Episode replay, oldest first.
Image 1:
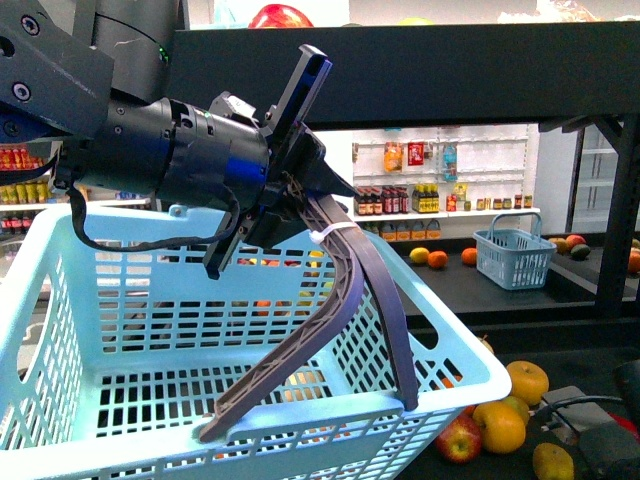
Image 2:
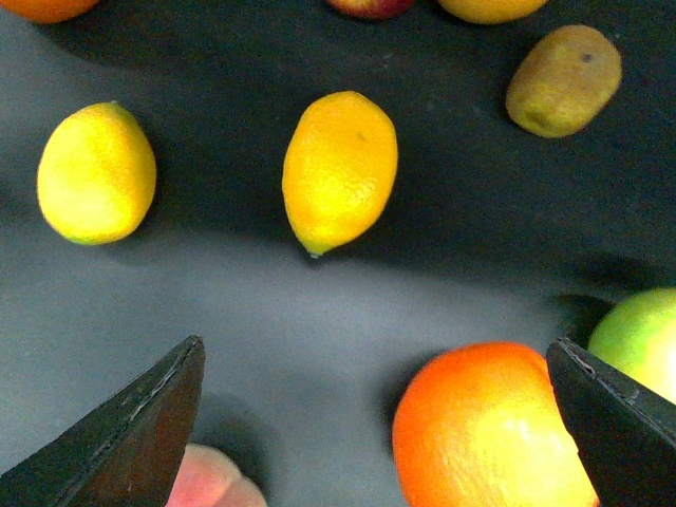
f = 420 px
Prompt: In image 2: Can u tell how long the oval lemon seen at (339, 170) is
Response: Estimated 3.4 inches.

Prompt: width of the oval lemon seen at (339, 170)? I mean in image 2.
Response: It's about 2.2 inches across.

